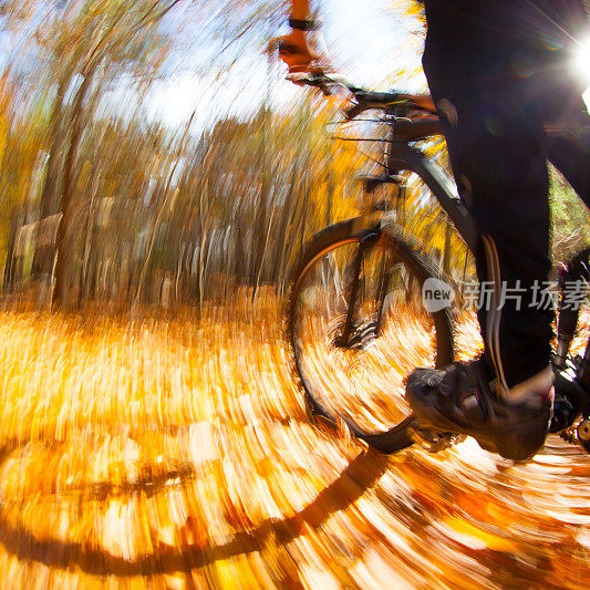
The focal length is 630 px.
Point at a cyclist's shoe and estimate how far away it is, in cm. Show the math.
Position in the image: (483, 407)
Edges: (406, 386), (549, 425)
Span in the image = √((549 − 406)² + (425 − 386)²) = 148 px
True span ≈ 28.8 cm
Distance from the camera = focal length × true span ÷ span in the image = 630 × 28.8 ÷ 148 = 122.6 cm
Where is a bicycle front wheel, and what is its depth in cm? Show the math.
Position in the image: (372, 333)
Edges: (352, 220), (374, 446)
Span in the image = √((374 − 352)² + (446 − 220)²) = 227 px
True span ≈ 72.7 cm
Distance from the camera = focal length × true span ÷ span in the image = 630 × 72.7 ÷ 227 = 201.8 cm
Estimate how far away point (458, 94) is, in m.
1.141
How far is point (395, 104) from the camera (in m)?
1.586
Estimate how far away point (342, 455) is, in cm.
184.0
